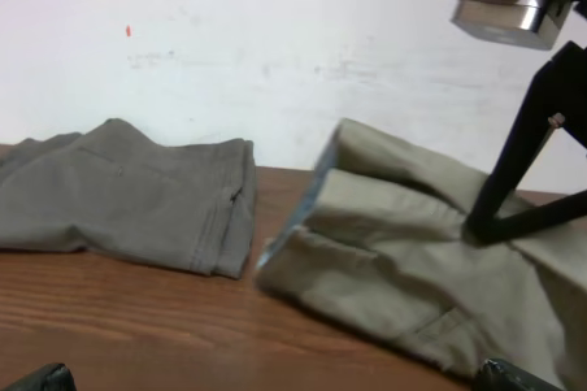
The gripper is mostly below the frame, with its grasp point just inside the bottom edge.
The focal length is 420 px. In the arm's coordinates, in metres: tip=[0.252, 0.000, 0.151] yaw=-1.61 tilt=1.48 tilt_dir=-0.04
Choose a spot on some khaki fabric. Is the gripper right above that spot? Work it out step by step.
Khaki fabric: at (534, 300)
Spot straight below the gripper: below the image
Error right in the image ≈ 0.147 m
Error up in the image ≈ 0.112 m
Image right, in the arm's axes = (cos(yaw), sin(yaw)) = (cos(-1.61), sin(-1.61)) = (-0.039, -0.999)
Image up, in the arm's axes = (-sin(yaw), cos(yaw)) = (0.999, -0.039)
Move = error right · image right + error up · image up = 0.147 · (-0.039, -0.999) + 0.112 · (0.999, -0.039) = (0.106, -0.151) m
Target = tip + move = (0.252, 0.000) + (0.106, -0.151) = (0.358, -0.151) m
Distance to move = √(0.106² + (-0.151)²) = 0.184 m
Lined up (within 0.02 m)? 0.184 ≥ 0.02, so no
